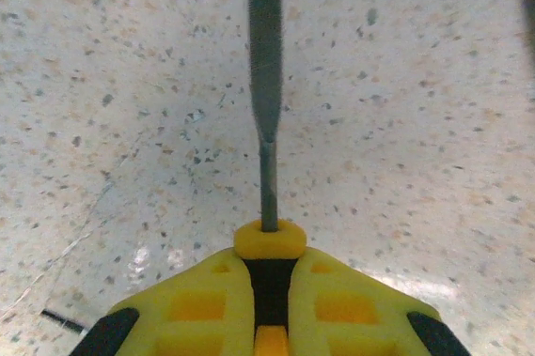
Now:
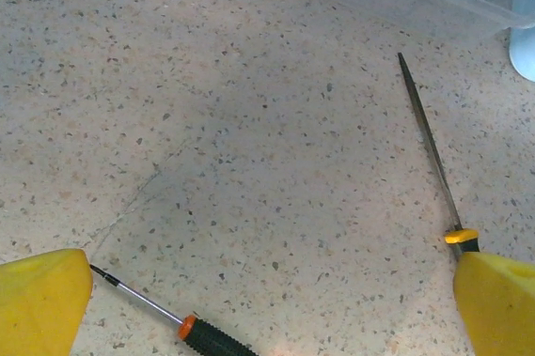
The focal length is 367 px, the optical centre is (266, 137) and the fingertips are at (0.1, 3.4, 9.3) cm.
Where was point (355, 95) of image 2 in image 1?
[420, 25]
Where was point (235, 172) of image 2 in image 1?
[221, 174]
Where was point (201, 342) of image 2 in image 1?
out of view
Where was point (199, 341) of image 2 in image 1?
out of view
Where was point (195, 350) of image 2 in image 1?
out of view
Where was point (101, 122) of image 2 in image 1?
[17, 119]
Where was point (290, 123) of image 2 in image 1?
[302, 89]
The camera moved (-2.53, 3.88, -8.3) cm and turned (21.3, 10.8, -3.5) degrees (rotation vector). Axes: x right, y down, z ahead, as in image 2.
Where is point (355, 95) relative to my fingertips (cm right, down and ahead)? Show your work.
Same point in image 1: (420, 25)
Lens distortion: small
Without the rotation = (420, 25) rotated by (-21.3, -10.8, 3.5) degrees = (341, 174)
Parallax in y = 174 − 95 = 79 px
Pixels from centre = 174 − 137 = 37 px
Depth = (focal length × move down − pixels from centre × move ahead) / parallax = (367 × 3.88 − 37 × (-8.3)) / 79 = (1423.96 − (-307.1)) / 79 = 1731.06 / 79 = 21.9 cm
Right of the camera = (x − centre x) × depth / focal length = (355 − 266) × 21.9 / 367 = 5.3 cm
Down from the camera = (y − centre y) × depth / focal length = (95 − 137) × 21.9 / 367 = -2.5 cm
From the fingertips = (right, down, depth) − fingertips = (5.3, -2.5, 21.9) − (0.1, 3.4, 9.3) = (5.2, -5.9, 12.6) cm
Between the fingers? no
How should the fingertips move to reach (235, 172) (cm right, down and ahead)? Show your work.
Same point in image 1: (221, 174)
Lens distortion: small
Without the rotation = (221, 174) rotated by (-21.3, -10.8, 3.5) degrees = (130, 324)
Parallax in y = 324 − 172 = 152 px
Pixels from centre = 324 − 137 = 187 px
Depth = (focal length × move down − pixels from centre × move ahead) / parallax = (367 × 3.88 − 187 × (-8.3)) / 152 = (1423.96 − (-1552.1)) / 152 = 2976.06 / 152 = 19.6 cm
Right of the camera = (x − centre x) × depth / focal length = (235 − 266) × 19.6 / 367 = -1.7 cm
Down from the camera = (y − centre y) × depth / focal length = (172 − 137) × 19.6 / 367 = 1.9 cm
From the fingertips = (right, down, depth) − fingertips = (-1.7, 1.9, 19.6) − (0.1, 3.4, 9.3) = (-1.8, -1.5, 10.3) cm
Between the fingers? no
